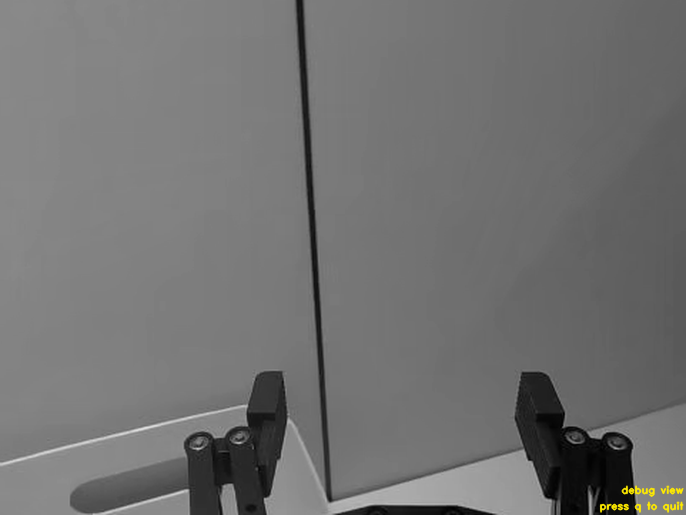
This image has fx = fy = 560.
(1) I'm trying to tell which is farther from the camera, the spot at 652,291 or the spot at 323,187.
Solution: the spot at 652,291
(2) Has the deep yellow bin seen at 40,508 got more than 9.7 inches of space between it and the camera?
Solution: yes
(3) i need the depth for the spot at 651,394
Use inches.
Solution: around 19.4 inches
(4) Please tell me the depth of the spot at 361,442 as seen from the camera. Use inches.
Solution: around 16.3 inches
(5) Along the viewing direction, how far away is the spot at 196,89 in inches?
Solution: around 10.7 inches
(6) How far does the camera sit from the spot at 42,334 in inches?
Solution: around 12.1 inches
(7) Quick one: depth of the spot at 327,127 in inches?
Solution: around 11.7 inches
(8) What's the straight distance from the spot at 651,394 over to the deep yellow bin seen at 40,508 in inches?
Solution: around 19.3 inches
